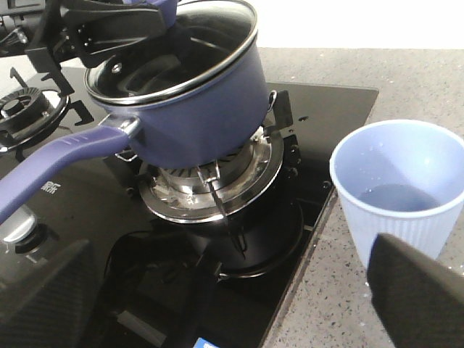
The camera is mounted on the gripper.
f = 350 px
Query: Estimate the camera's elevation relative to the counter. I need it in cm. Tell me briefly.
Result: The lens's height over the counter is 28.5 cm.
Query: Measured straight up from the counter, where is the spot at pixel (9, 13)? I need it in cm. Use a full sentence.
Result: Measured up from the counter, the spot at pixel (9, 13) is at 22.2 cm.
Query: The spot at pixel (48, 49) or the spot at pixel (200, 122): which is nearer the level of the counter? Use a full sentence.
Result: Of the spot at pixel (48, 49) and the spot at pixel (200, 122), the spot at pixel (200, 122) is lower.
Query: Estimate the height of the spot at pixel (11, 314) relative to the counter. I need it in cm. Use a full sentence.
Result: Relative to the counter, the height of the spot at pixel (11, 314) is 22.4 cm.
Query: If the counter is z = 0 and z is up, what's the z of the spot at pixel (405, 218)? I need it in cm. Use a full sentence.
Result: Measured up from the counter, the spot at pixel (405, 218) is at 10.2 cm.
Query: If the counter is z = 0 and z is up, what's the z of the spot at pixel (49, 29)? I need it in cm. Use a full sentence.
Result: Measured up from the counter, the spot at pixel (49, 29) is at 21.0 cm.
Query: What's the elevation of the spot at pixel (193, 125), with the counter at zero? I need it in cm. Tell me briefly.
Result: The spot at pixel (193, 125) is 12.1 cm above the counter.
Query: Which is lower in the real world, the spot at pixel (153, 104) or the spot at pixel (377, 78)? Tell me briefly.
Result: The one that's lower is the spot at pixel (377, 78).
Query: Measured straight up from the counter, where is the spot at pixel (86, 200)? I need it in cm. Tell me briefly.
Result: The spot at pixel (86, 200) is 0.0 cm above the counter.
